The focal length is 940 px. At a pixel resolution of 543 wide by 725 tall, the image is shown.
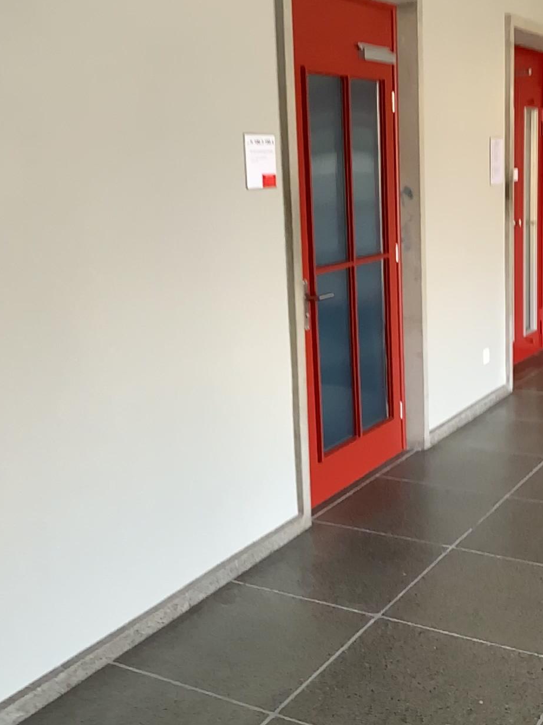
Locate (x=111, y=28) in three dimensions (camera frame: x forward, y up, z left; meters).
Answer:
(2.99, 1.07, 0.51)

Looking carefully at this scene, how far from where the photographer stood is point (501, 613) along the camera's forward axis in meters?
3.30

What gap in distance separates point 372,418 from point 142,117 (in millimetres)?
2318

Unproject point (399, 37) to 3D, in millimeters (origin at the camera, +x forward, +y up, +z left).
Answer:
(4778, 1674, -660)

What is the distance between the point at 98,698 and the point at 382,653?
90 cm

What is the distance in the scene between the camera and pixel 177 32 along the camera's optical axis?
129 inches

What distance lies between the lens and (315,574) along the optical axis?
3.71 meters

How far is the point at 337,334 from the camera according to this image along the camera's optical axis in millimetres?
4537

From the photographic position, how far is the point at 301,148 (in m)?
4.02

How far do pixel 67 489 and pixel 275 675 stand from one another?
0.87m

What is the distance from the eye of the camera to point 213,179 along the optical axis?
3533 millimetres

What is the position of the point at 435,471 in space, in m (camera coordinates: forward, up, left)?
(4.88, -0.56, -0.85)

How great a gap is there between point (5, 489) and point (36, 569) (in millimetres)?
299

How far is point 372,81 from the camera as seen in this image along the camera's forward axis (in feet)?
15.5

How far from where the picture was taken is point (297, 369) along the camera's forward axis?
13.5 feet

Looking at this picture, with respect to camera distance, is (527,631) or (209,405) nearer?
(527,631)

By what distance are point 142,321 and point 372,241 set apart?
193cm

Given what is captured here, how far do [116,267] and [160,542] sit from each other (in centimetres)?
100

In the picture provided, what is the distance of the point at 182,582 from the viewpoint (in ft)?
11.5
